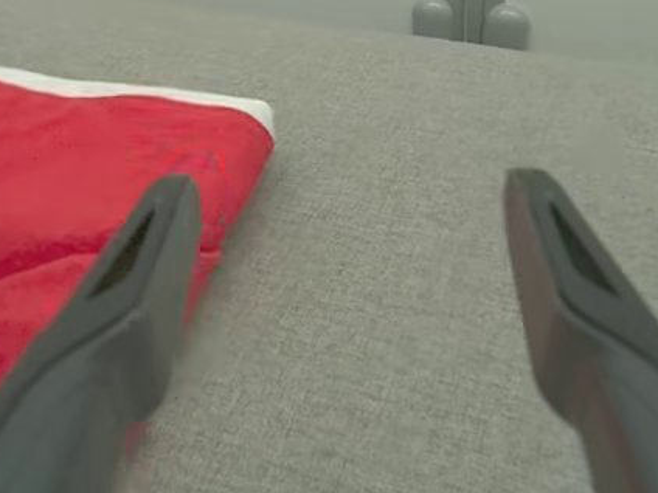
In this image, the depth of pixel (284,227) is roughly 285 mm.
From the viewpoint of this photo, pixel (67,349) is 81 mm away.
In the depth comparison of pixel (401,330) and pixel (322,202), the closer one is pixel (401,330).
